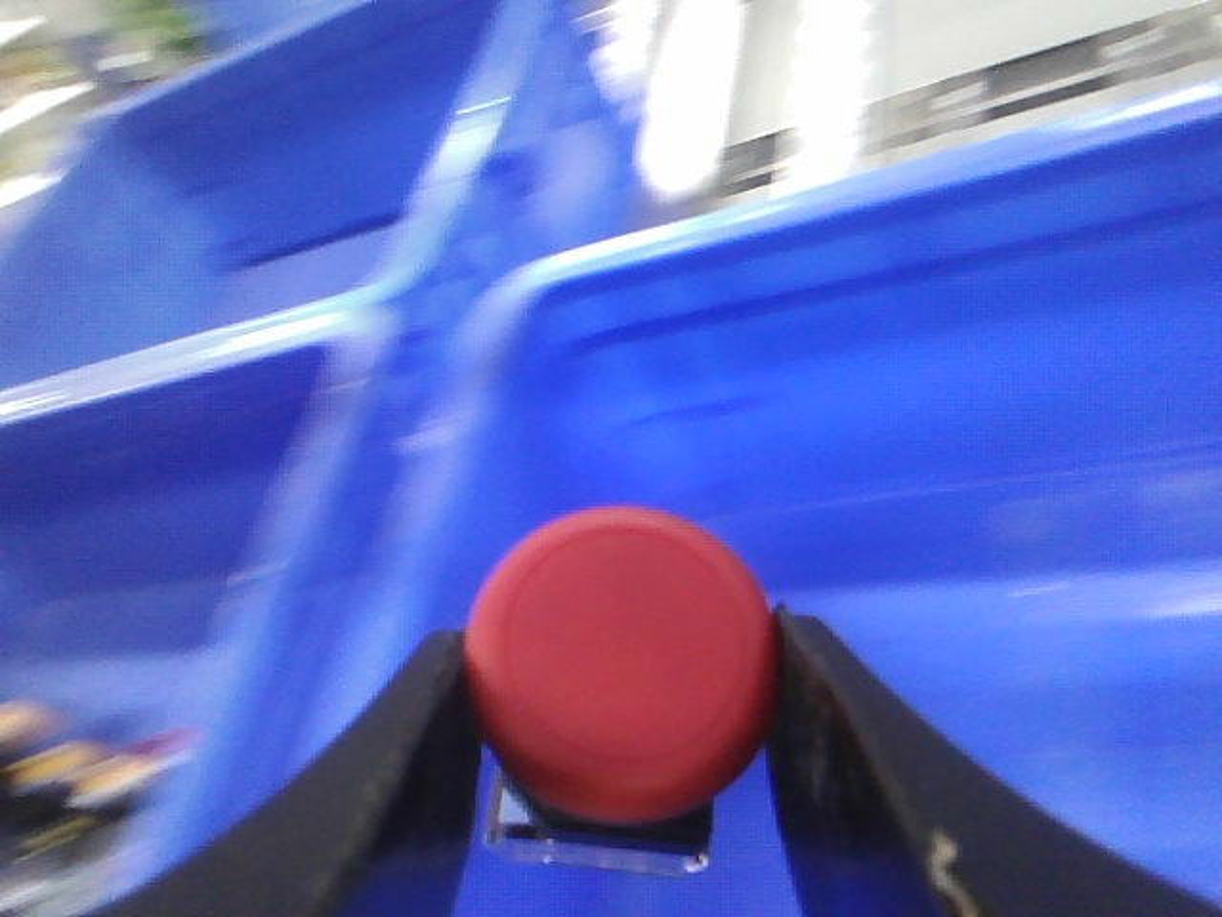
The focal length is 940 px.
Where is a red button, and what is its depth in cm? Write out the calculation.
Location: (621, 640)
Opposite edges: (597, 509), (649, 819)
Size in the image = sqrt((649 - 597)^2 + (819 - 509)^2) = 314 px
Physical size: about 3.7 cm
Depth = focal length * physical size / size in the image = 940 * 3.7 / 314 = 11.1 cm
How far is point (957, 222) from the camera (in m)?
0.289
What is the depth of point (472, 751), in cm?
10.6
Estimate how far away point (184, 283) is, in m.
0.796
